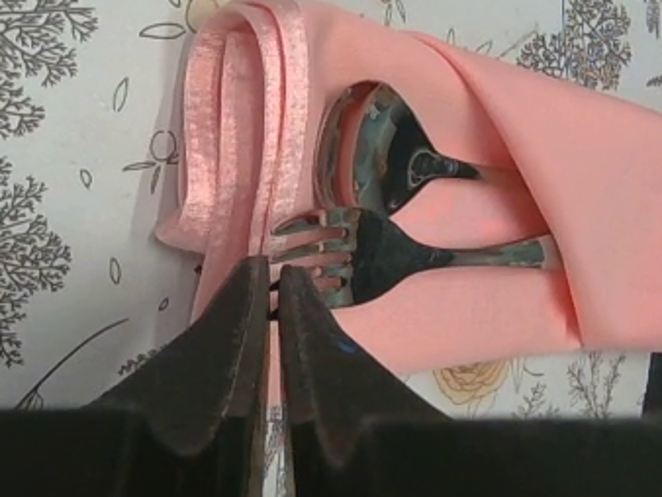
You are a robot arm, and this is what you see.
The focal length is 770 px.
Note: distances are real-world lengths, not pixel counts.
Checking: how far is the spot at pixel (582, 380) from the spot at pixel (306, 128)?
17.6 cm

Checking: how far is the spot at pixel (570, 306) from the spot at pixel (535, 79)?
7.4 cm

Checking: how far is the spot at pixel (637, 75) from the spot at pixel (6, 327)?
24.3 cm

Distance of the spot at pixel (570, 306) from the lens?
25.1 cm

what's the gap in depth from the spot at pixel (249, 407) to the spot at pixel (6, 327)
7.0 cm

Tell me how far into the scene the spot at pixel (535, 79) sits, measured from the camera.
22.4 cm

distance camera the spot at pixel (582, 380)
29.1 cm

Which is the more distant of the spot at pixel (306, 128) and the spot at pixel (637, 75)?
the spot at pixel (637, 75)

